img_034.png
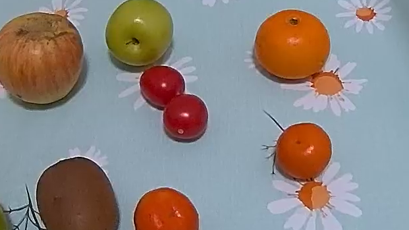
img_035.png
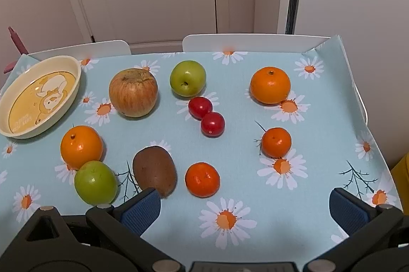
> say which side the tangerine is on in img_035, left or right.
right
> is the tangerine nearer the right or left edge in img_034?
right
